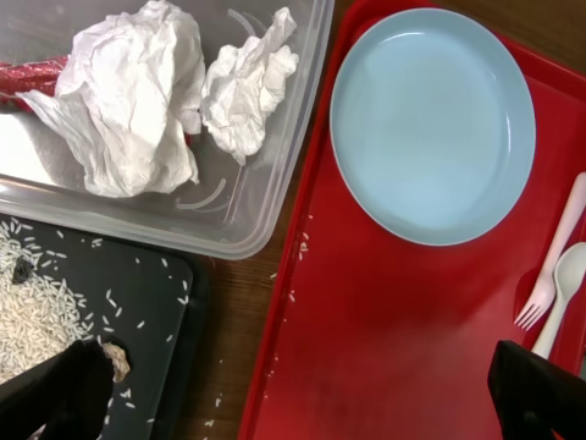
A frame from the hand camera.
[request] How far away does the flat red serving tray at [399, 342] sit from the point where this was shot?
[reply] roughly 0.321 m
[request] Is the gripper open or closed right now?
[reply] It's open.
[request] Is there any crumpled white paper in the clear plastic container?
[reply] Yes, there is.
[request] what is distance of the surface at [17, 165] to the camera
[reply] roughly 0.251 m
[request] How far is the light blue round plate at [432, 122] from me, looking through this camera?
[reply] roughly 0.326 m
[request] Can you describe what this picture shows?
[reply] A tabletop seen from above holds a red tray with a light blue plate and plastic cutlery, a clear bin with crumpled white tissues and something shiny and red, and a black tray of scattered white grains, with two dark gripper fingers at the edges.
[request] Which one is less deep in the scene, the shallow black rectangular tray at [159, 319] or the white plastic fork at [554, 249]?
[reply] the shallow black rectangular tray
